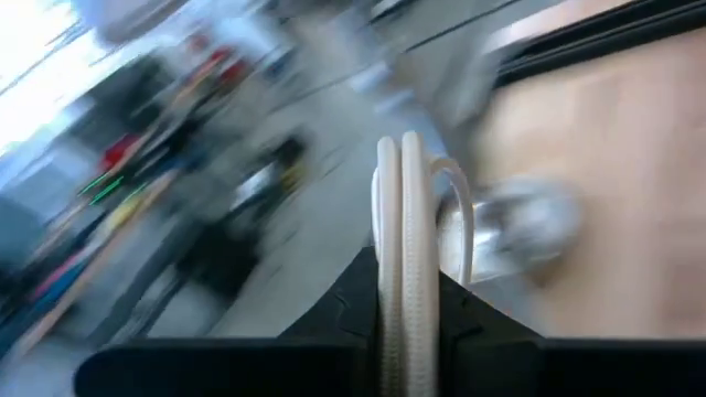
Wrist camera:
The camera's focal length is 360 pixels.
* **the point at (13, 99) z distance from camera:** 2241 mm
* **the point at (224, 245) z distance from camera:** 2616 mm
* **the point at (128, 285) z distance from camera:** 2326 mm
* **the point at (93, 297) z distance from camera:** 2235 mm
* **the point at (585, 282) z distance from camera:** 320 mm
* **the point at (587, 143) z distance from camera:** 408 mm
